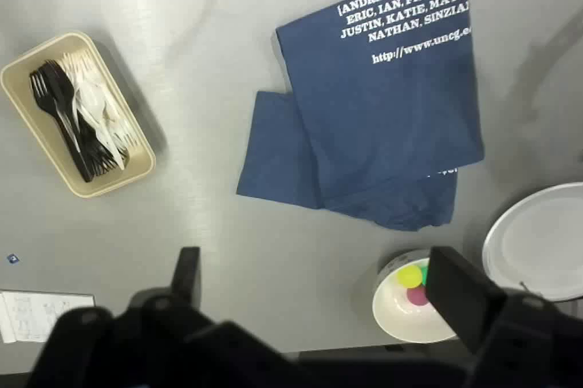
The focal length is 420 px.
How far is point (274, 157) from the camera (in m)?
0.658
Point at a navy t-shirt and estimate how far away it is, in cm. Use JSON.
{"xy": [378, 53], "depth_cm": 57.5}
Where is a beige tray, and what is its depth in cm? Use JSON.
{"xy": [75, 40], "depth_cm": 56.2}
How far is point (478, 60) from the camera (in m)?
0.574
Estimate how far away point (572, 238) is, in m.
0.683
